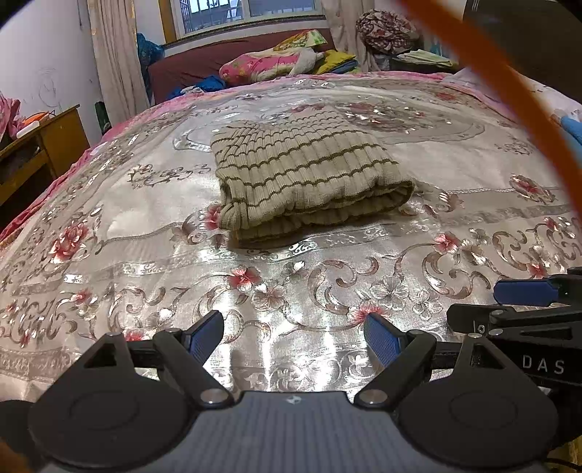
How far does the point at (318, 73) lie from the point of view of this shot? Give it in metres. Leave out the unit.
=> 1.591
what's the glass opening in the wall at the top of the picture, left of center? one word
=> window
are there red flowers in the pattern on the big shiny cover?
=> yes, there are
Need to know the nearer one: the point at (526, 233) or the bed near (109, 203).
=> point at (526, 233)
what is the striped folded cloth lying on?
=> the striped folded cloth is lying on the bed.
